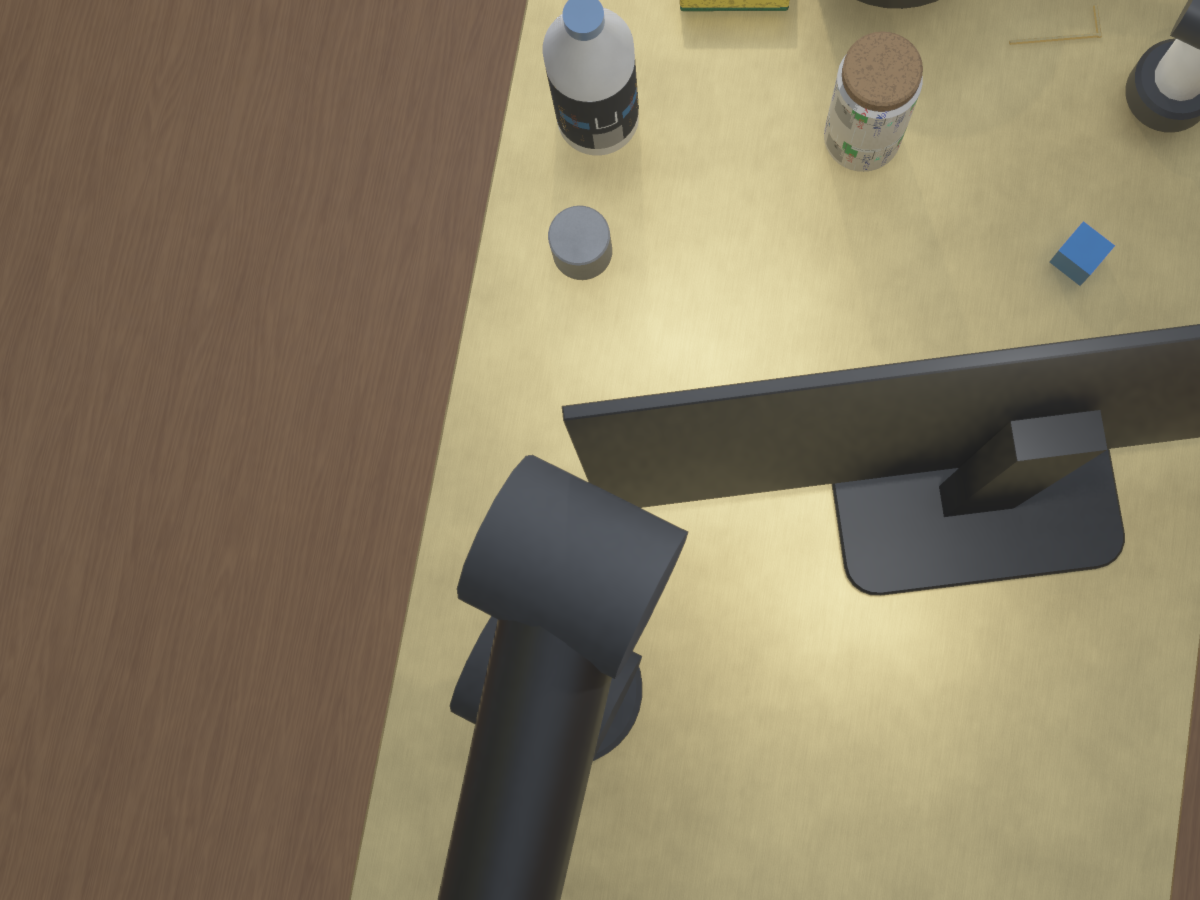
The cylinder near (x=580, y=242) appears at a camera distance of 1217 mm.
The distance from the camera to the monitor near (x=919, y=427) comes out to 929 mm.
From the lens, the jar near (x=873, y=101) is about 1125 mm away.
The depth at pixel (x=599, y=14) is 1094 mm.
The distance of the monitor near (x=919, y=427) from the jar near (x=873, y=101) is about 313 mm.
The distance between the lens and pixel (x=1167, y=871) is 1153 mm.
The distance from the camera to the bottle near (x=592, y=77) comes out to 1136 mm.
